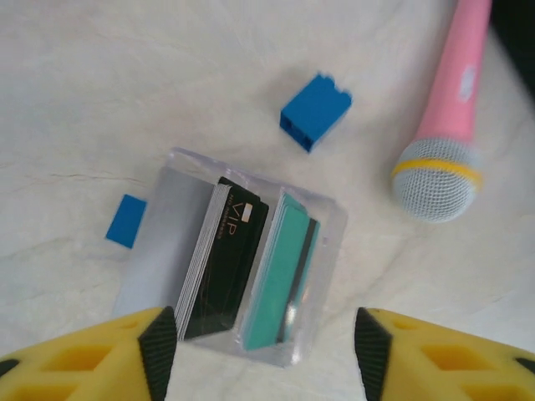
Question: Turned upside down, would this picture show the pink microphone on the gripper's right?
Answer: No

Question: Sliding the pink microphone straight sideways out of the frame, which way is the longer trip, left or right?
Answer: Left

